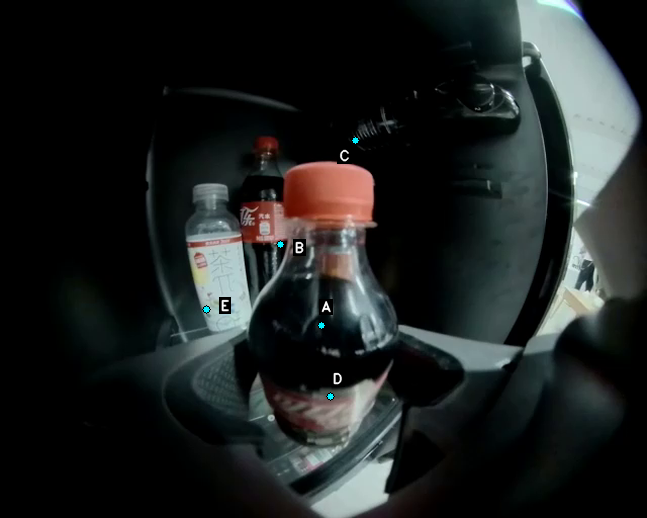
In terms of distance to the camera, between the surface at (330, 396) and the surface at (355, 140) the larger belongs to the surface at (355, 140).
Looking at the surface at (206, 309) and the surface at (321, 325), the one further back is the surface at (206, 309).
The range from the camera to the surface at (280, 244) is 173 mm.
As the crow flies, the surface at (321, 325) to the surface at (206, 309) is 153 mm.
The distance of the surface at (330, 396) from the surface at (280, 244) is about 150 mm.
